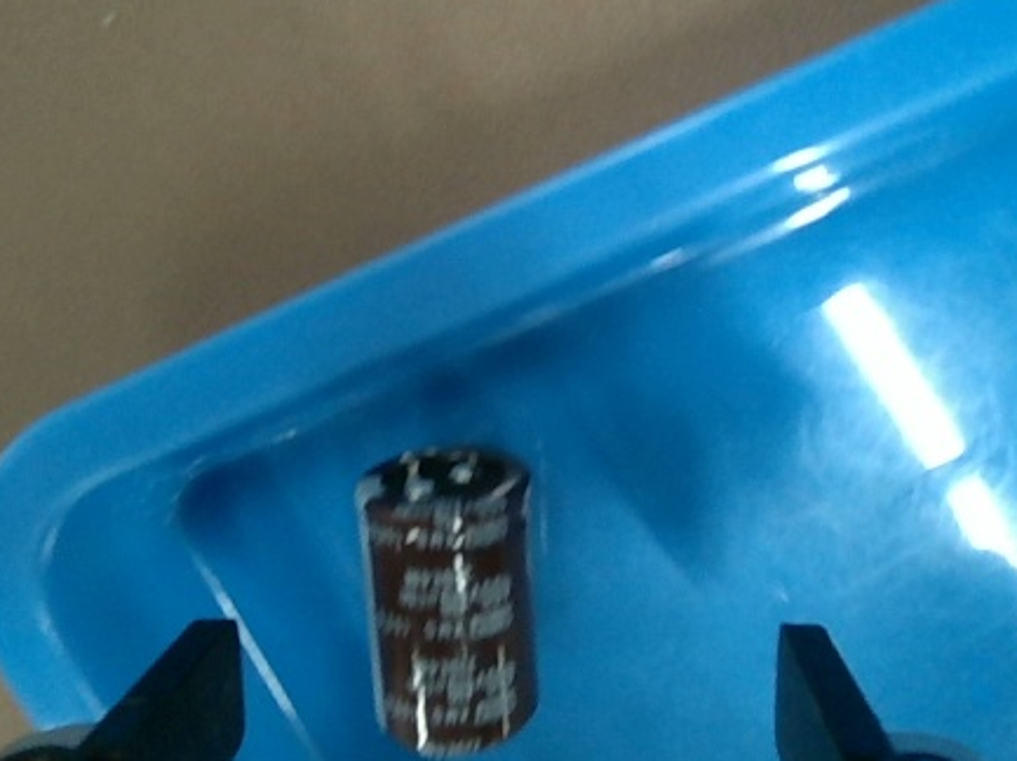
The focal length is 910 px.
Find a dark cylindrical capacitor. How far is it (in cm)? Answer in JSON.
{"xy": [442, 508], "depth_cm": 14.5}
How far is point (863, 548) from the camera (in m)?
0.171
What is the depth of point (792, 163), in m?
0.126
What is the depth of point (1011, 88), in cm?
12.4
